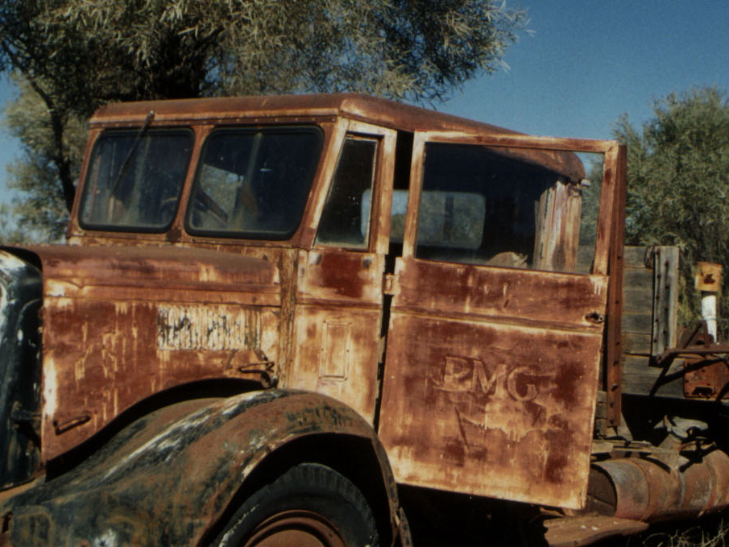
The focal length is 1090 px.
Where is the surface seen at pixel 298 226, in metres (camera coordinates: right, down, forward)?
(-0.29, -0.21, 4.88)

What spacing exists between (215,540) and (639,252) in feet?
10.0

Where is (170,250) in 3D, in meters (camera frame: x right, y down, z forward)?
(-0.87, -0.10, 5.03)

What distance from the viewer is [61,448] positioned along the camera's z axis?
4146 millimetres

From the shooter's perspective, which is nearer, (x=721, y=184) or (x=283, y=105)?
(x=283, y=105)

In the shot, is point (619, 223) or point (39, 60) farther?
point (39, 60)

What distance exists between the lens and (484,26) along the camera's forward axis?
11496 mm

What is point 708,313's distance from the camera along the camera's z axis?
779 centimetres

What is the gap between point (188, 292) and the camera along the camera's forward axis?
4532 millimetres

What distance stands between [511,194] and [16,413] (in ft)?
8.23

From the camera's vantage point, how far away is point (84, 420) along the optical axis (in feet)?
13.8

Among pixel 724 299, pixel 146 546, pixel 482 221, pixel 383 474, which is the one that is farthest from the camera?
pixel 724 299

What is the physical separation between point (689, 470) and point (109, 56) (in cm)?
680

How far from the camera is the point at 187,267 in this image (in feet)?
15.0

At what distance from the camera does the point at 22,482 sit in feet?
13.5

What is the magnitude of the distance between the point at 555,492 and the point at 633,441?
1.63 metres

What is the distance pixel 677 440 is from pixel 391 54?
246 inches

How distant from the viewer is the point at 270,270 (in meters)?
4.84

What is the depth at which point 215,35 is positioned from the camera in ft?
32.9

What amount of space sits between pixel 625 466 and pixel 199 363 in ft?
7.85

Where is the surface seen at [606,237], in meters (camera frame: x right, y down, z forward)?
(1.05, -0.16, 4.71)

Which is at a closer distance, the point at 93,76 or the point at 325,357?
the point at 325,357

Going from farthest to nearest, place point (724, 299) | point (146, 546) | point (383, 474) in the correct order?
point (724, 299)
point (383, 474)
point (146, 546)
